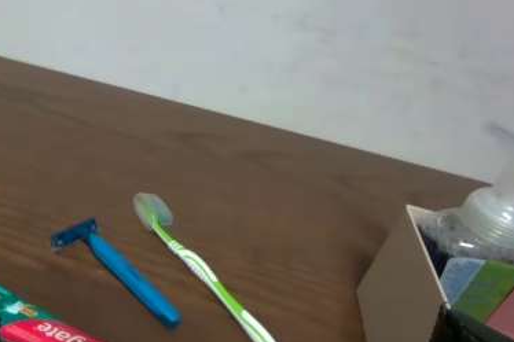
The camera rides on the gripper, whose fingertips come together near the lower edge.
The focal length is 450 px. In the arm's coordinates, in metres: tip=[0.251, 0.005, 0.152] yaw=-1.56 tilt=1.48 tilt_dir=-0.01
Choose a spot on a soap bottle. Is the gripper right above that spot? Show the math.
Soap bottle: at (500, 210)
Going straight down, the gripper lands: below the image
Gap right in the image ≈ 0.201 m
Gap up in the image ≈ 0.167 m
Image right, in the arm's axes = (cos(yaw), sin(yaw)) = (cos(-1.56), sin(-1.56)) = (0.011, -1.000)
Image up, in the arm's axes = (-sin(yaw), cos(yaw)) = (1.000, 0.011)
Move = gap right × image right + gap up × image up = 0.201 × (0.011, -1.000) + 0.167 × (1.000, 0.011) = (0.169, -0.199) m
New position = tip + move = (0.251, 0.005) + (0.169, -0.199) = (0.420, -0.194) m
Length of the move = √(0.169² + (-0.199)²) = 0.261 m
Lined up (within 0.02 m)? 0.261 ≥ 0.02, so no
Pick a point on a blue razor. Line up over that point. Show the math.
Blue razor: at (116, 271)
Going straight down, the gripper lands: below the image
Gap right in the image ≈ -0.027 m
Gap up in the image ≈ 0.175 m
Image right, in the arm's axes = (cos(yaw), sin(yaw)) = (cos(-1.56), sin(-1.56)) = (0.011, -1.000)
Image up, in the arm's axes = (-sin(yaw), cos(yaw)) = (1.000, 0.011)
Move = gap right × image right + gap up × image up = -0.027 × (0.011, -1.000) + 0.175 × (1.000, 0.011) = (0.175, 0.029) m
New position = tip + move = (0.251, 0.005) + (0.175, 0.029) = (0.426, 0.034) m
Length of the move = √(0.175² + 0.029²) = 0.177 m
Lined up to begin with (within 0.02 m)? 0.177 ≥ 0.02, so no
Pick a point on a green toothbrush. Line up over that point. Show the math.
Green toothbrush: at (212, 282)
Going straight down, the gripper lands: below the image
Gap right in the image ≈ 0.045 m
Gap up in the image ≈ 0.183 m
Image right, in the arm's axes = (cos(yaw), sin(yaw)) = (cos(-1.56), sin(-1.56)) = (0.011, -1.000)
Image up, in the arm's axes = (-sin(yaw), cos(yaw)) = (1.000, 0.011)
Move = gap right × image right + gap up × image up = 0.045 × (0.011, -1.000) + 0.183 × (1.000, 0.011) = (0.183, -0.043) m
New position = tip + move = (0.251, 0.005) + (0.183, -0.043) = (0.434, -0.038) m
Length of the move = √(0.183² + (-0.043)²) = 0.188 m
Lined up to begin with (within 0.02 m)? 0.188 ≥ 0.02, so no
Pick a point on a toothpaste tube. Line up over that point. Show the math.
Toothpaste tube: at (47, 337)
Going straight down, the gripper lands: below the image
Gap right in the image ≈ -0.055 m
Gap up in the image ≈ 0.107 m
Image right, in the arm's axes = (cos(yaw), sin(yaw)) = (cos(-1.56), sin(-1.56)) = (0.011, -1.000)
Image up, in the arm's axes = (-sin(yaw), cos(yaw)) = (1.000, 0.011)
Move = gap right × image right + gap up × image up = -0.055 × (0.011, -1.000) + 0.107 × (1.000, 0.011) = (0.106, 0.056) m
New position = tip + move = (0.251, 0.005) + (0.106, 0.056) = (0.357, 0.061) m
Length of the move = √(0.106² + 0.056²) = 0.120 m
Lined up to begin with (within 0.02 m)? 0.120 ≥ 0.02, so no
